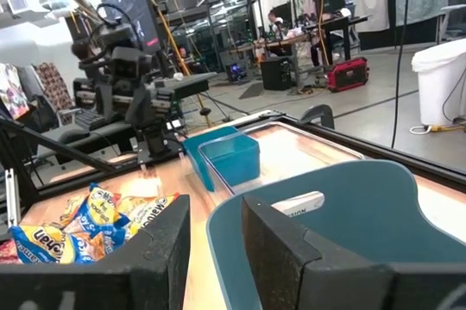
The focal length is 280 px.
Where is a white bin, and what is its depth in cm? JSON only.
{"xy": [442, 72], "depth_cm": 206.3}
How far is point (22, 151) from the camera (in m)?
0.75
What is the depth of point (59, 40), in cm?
417.5
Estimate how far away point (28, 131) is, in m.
0.70
